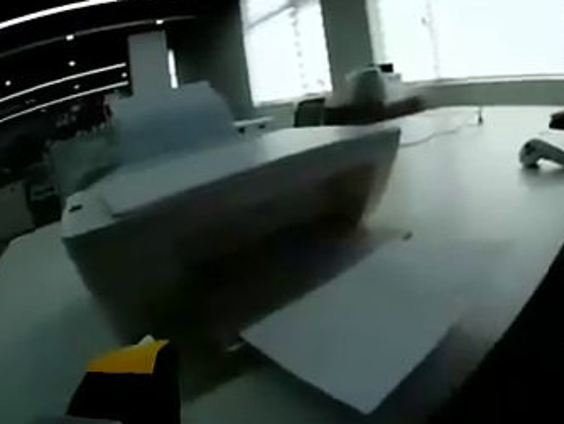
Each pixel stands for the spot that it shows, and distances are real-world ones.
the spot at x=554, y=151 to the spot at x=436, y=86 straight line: 228.0 centimetres.
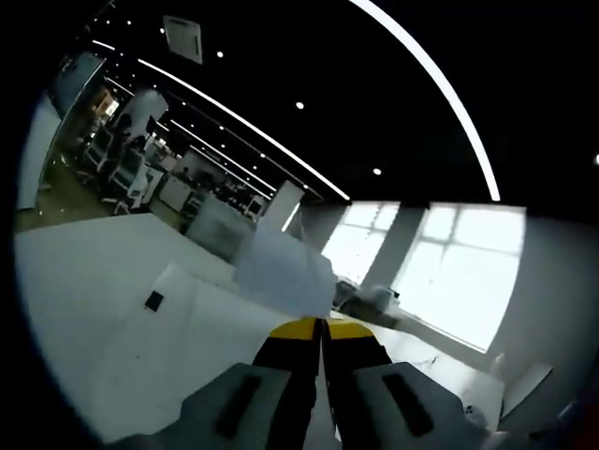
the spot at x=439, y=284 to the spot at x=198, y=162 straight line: 597.3 centimetres.
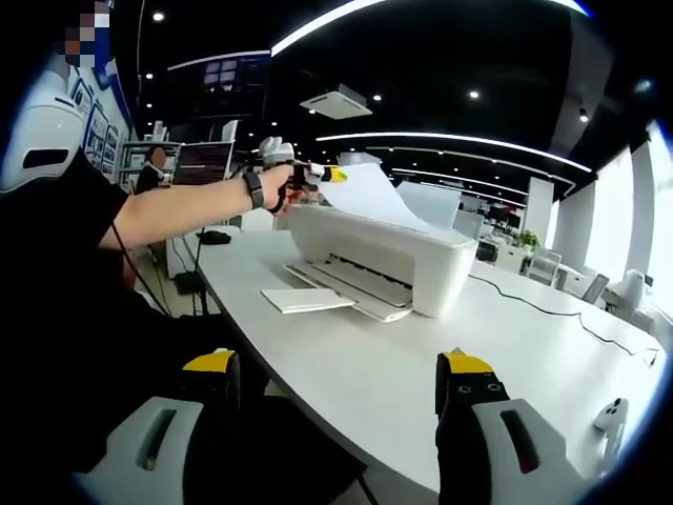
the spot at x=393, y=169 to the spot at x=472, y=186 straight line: 196.3 centimetres.
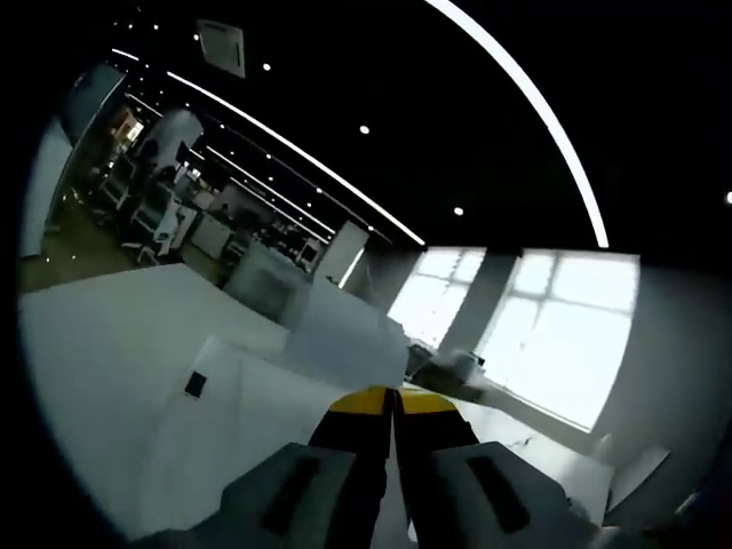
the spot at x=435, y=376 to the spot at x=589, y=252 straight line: 243.6 centimetres.
